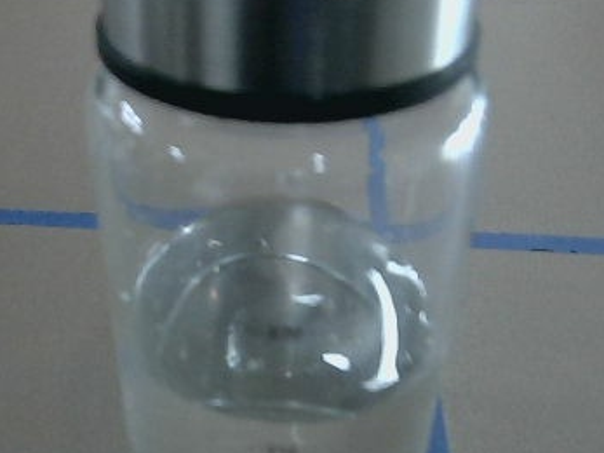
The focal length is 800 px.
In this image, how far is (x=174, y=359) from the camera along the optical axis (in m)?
0.126

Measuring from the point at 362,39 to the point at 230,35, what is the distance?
0.025m

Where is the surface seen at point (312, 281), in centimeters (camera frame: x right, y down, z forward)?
(0.2, 0.9, 13.2)

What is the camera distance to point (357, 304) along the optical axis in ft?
0.493

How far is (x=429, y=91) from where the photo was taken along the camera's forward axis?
6.74 inches

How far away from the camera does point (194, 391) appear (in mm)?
126

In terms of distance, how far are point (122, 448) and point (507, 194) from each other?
201mm

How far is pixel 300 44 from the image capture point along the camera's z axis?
11.0 centimetres

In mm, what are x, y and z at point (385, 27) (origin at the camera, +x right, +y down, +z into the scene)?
(14, -33, 138)

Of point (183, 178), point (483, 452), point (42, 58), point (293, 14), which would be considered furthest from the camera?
point (42, 58)

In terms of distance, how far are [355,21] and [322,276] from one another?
42 mm

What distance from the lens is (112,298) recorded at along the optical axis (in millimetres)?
284

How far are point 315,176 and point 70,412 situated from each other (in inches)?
5.53

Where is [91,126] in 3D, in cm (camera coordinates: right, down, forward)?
(-9.0, -4.3, 34.0)

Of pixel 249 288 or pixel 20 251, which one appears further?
pixel 20 251

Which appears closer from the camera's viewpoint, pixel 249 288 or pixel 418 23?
pixel 249 288

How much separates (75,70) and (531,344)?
0.900 ft

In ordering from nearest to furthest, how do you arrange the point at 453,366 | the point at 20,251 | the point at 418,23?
the point at 418,23
the point at 453,366
the point at 20,251

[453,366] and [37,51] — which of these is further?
[37,51]

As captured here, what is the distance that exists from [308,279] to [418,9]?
0.190ft

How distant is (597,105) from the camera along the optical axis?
423 mm

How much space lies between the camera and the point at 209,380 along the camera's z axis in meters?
0.125

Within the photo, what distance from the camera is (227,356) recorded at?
0.408ft
